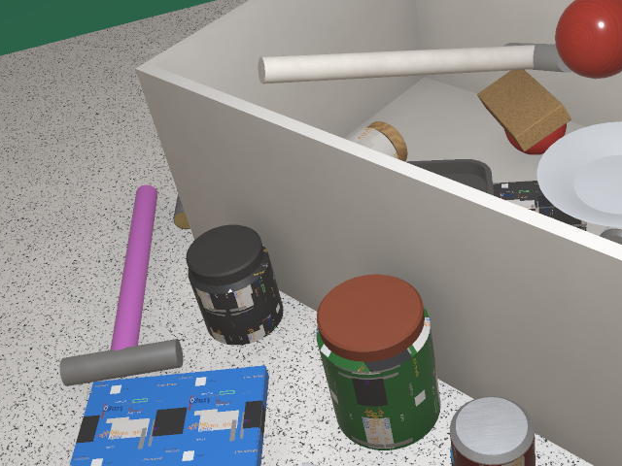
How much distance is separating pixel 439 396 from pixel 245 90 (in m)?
0.39

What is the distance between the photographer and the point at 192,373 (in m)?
0.80

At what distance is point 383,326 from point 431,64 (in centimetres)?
32.2

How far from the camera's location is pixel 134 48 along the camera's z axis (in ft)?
4.49

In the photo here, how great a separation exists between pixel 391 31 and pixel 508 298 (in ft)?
1.72

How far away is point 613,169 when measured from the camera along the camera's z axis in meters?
0.84

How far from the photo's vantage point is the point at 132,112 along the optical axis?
1.22 meters

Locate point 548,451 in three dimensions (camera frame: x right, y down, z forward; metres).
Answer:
(0.186, 0.172, 0.693)

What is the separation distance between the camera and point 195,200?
906 millimetres

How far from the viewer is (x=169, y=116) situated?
2.756ft

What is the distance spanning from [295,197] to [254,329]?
0.14 m

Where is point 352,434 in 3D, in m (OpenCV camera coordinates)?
(0.034, 0.164, 0.719)

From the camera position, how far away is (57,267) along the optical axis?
984mm

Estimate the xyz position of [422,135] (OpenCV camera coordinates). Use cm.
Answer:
(13.2, -11.5, 104.8)

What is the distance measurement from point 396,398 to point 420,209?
0.15m

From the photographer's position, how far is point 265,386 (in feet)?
2.58

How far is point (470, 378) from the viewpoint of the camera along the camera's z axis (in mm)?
729

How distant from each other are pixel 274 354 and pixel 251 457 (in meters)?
0.13
